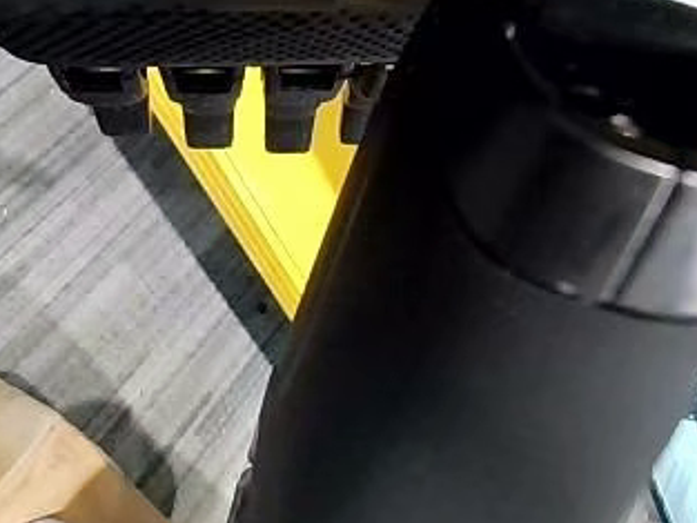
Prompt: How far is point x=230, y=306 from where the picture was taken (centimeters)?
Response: 77cm

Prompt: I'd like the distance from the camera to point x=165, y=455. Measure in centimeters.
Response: 72cm

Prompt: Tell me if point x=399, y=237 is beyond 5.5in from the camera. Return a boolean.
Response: false

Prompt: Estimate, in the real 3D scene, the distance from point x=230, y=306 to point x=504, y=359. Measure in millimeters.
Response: 729mm

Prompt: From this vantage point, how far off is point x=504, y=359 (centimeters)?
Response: 6cm

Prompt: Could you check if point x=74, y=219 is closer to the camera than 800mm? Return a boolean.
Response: true

